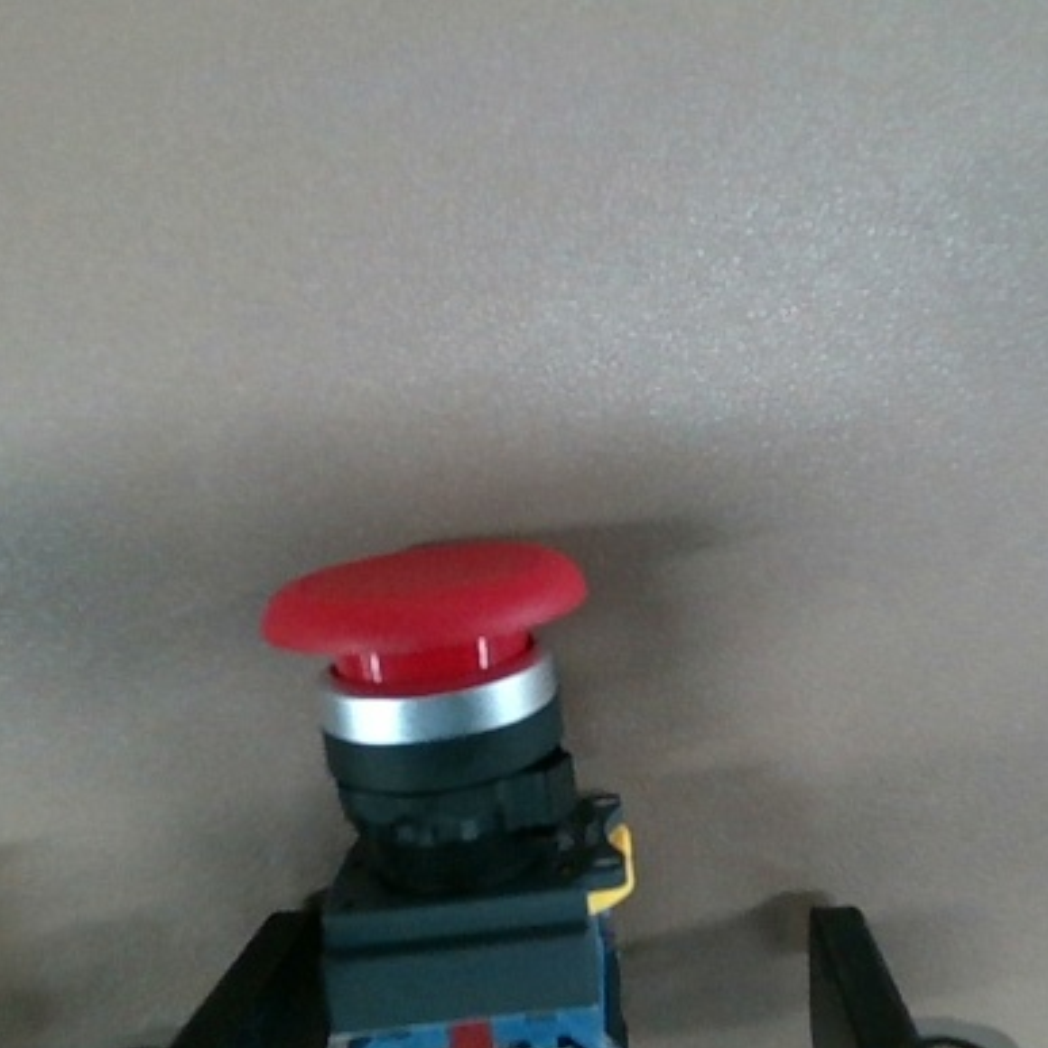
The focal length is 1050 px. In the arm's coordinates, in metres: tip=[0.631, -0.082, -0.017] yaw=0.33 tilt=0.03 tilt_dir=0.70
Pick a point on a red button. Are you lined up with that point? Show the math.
Red button: pixel (440, 616)
Going straight down, the gripper lands at: (565, 946)
Offset right in the image: about -0.013 m
Offset up in the image: about 0.057 m
Image right, in the arm's axes = (cos(yaw), sin(yaw)) = (cos(0.33), sin(0.33)) = (0.946, 0.324)
Image up, in the arm's axes = (-sin(yaw), cos(yaw)) = (-0.324, 0.946)
Move = offset right * image right + offset up * image up = -0.013 * (0.946, 0.324) + 0.057 * (-0.324, 0.946) = (-0.031, 0.050) m
Goal = tip + move = (0.631, -0.082) + (-0.031, 0.050) = (0.600, -0.032) m
Distance to move = sqrt((-0.031)^2 + 0.050^2) = 0.059 m
Lined up (within 0.02 m)? 0.059 >= 0.02, so no
